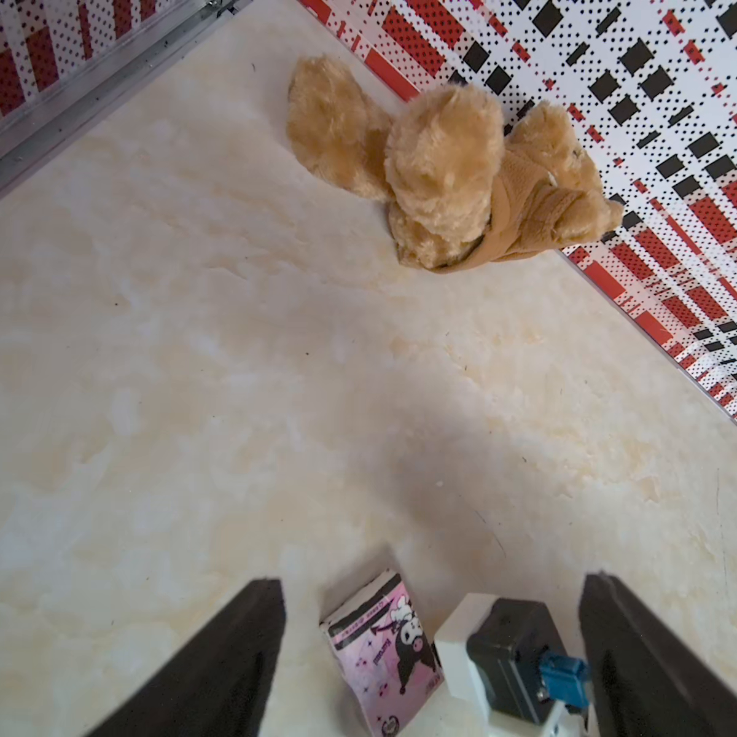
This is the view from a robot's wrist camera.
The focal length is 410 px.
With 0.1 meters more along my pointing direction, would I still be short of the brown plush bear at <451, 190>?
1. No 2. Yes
2
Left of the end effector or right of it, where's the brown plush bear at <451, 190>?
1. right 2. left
1
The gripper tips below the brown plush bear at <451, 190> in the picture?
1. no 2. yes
2
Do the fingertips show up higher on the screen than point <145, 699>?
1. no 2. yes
2
